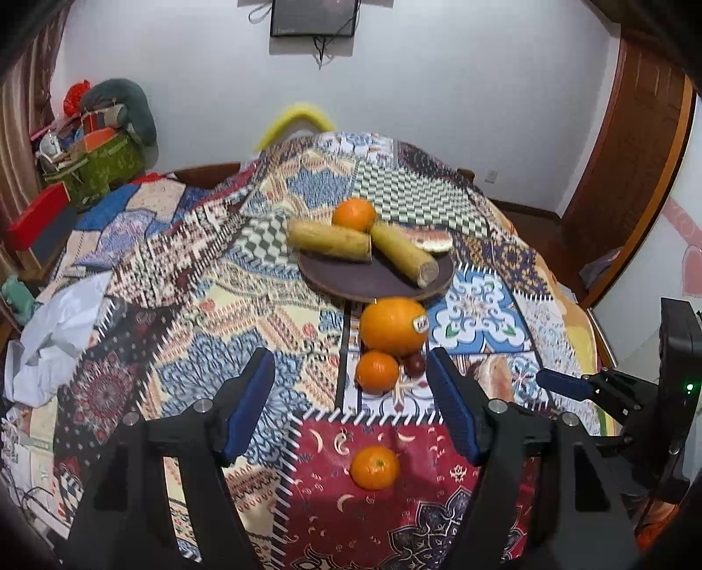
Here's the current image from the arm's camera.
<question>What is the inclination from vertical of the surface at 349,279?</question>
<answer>77 degrees</answer>
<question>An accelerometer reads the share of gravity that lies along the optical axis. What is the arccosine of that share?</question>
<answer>45 degrees</answer>
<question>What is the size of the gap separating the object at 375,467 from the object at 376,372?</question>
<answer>51 mm</answer>
